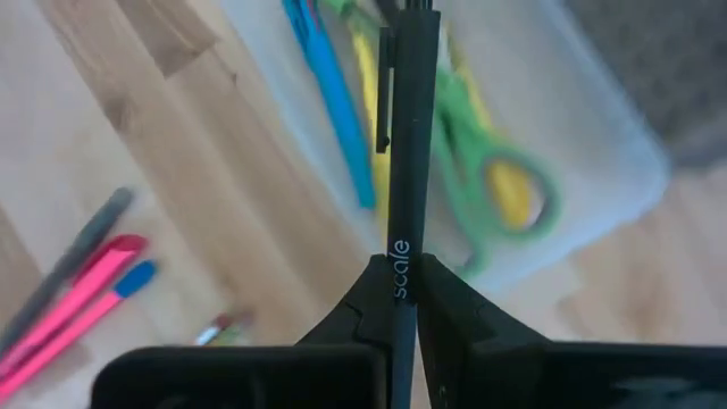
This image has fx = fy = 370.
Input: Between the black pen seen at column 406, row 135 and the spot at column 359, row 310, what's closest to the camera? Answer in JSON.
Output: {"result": "spot at column 359, row 310"}
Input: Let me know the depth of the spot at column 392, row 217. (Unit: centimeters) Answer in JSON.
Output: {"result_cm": 10.0}
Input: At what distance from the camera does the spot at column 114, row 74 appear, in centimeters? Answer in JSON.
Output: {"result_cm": 22.3}
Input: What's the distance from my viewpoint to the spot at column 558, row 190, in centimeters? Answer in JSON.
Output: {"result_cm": 18.6}
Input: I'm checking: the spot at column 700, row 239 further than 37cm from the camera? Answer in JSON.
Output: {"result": false}
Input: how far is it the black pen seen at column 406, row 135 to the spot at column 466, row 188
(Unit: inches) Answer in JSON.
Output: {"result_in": 3.9}
